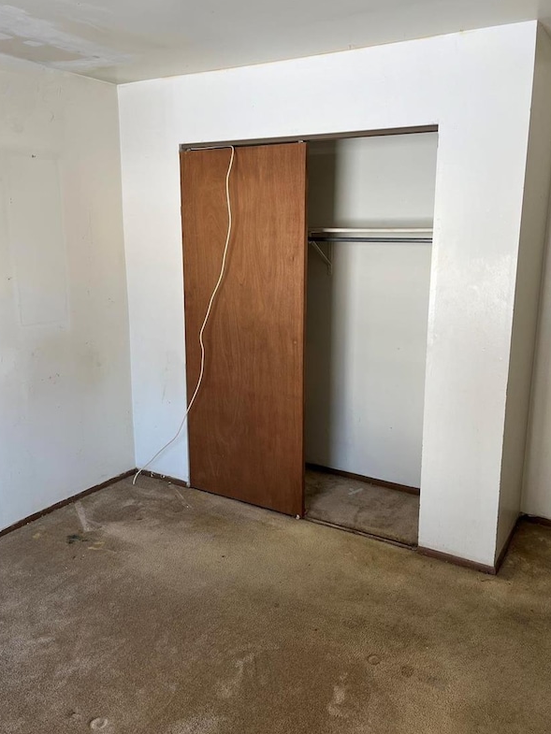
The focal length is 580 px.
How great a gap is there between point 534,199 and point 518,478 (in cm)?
149

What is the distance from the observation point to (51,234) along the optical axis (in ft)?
10.4

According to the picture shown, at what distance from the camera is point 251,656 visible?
225 cm

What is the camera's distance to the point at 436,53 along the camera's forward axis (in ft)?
8.11

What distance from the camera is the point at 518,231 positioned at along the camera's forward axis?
7.94ft

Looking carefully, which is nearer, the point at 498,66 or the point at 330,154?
the point at 498,66

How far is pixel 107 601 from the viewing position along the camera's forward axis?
259 cm

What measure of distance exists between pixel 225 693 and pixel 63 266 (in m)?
2.34

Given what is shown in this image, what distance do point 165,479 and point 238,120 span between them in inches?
88.6

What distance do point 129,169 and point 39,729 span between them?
2.87m

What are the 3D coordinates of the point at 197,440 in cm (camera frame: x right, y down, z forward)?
(-48, 46, 361)

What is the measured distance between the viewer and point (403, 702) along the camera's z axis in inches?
80.2

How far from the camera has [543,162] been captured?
268cm

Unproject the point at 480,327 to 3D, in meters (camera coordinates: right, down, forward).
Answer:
(0.92, -0.18, 2.57)

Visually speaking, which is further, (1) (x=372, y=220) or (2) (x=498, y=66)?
(1) (x=372, y=220)

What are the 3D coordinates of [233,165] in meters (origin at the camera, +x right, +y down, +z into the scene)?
(-0.23, -1.09, 3.12)

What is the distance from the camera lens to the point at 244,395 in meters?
3.37

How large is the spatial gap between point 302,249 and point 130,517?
180cm

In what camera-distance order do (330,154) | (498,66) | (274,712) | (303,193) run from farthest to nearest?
(330,154)
(303,193)
(498,66)
(274,712)

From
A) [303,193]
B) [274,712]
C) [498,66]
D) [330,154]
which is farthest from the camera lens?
[330,154]

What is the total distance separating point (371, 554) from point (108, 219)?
2446 millimetres

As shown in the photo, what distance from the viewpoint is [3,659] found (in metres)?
2.25

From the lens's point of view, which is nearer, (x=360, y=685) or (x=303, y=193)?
(x=360, y=685)
